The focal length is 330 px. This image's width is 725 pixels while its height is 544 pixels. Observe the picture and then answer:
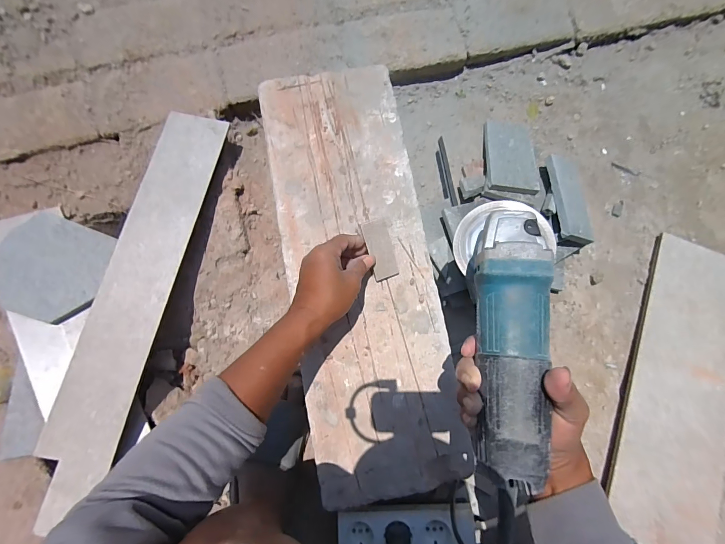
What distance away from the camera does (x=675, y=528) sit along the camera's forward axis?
1.555ft

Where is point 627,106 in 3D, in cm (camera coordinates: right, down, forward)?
(50.6, -31.5, 63.2)

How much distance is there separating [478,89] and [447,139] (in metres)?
0.120

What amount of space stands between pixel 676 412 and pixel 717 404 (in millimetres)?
73

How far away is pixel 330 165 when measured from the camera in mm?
475

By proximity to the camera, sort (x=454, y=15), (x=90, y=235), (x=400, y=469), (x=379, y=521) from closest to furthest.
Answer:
(x=400, y=469) → (x=379, y=521) → (x=90, y=235) → (x=454, y=15)

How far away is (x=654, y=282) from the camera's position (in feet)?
1.818

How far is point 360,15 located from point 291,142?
0.968ft

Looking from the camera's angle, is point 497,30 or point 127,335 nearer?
point 127,335

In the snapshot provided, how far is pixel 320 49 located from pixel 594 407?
29.03 inches

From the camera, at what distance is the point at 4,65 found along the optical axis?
1.744 ft

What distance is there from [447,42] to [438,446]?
65.3 cm

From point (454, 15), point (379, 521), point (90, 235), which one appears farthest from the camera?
point (454, 15)

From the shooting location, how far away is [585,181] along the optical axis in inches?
23.54

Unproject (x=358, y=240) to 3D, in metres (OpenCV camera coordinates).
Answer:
(-0.005, -0.039, 0.421)

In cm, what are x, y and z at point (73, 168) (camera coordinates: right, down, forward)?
(-47.4, -17.0, 54.3)

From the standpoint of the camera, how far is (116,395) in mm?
440

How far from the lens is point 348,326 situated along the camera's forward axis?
441 millimetres

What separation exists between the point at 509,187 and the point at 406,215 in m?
0.195

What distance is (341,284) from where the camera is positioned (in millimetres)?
365

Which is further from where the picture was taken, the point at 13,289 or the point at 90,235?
the point at 90,235

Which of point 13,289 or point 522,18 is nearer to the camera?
point 13,289

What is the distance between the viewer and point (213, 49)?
0.555 meters
